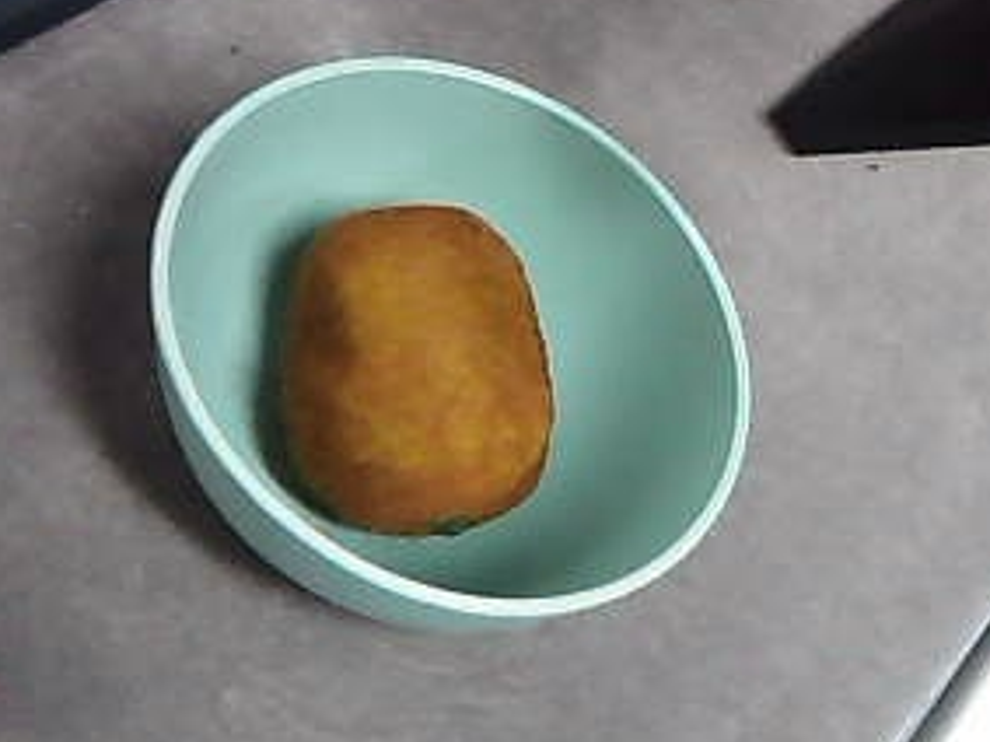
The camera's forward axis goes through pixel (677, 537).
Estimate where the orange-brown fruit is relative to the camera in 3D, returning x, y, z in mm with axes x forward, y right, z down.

309, -51, -33

